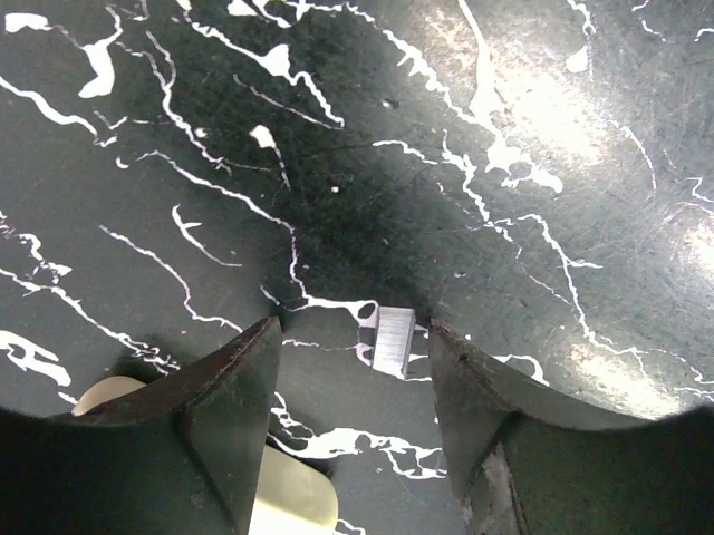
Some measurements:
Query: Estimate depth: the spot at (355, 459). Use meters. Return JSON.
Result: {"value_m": 0.181}
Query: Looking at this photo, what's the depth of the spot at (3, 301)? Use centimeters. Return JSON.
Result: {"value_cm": 15.1}
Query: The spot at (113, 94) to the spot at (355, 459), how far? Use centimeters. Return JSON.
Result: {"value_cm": 15.8}
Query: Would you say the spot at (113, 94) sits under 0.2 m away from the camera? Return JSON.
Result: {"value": true}
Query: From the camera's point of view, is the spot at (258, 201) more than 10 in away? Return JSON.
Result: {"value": false}
